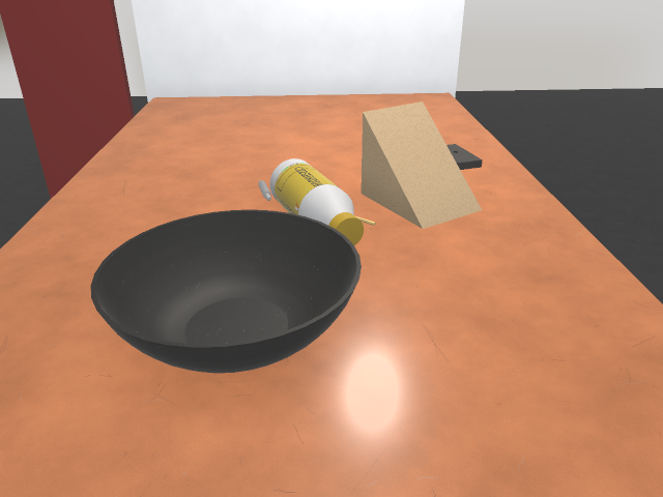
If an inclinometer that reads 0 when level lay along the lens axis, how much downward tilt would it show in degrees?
29
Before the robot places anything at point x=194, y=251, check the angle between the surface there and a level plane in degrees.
55
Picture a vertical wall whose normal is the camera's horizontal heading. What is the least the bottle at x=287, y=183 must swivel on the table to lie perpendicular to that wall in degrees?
25
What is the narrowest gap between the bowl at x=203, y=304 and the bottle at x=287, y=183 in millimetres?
40
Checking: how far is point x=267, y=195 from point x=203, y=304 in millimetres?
214
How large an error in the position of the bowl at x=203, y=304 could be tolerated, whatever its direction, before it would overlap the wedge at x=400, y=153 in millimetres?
152
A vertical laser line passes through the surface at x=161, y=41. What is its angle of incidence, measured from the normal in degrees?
90
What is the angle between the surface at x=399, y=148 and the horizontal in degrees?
41
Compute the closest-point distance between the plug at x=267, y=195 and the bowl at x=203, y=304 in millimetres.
152
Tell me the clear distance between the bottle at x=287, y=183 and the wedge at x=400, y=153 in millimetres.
55
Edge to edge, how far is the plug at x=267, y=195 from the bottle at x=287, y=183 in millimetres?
16
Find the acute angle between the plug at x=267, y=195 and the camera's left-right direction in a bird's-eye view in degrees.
73
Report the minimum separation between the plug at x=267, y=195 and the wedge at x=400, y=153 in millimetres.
103
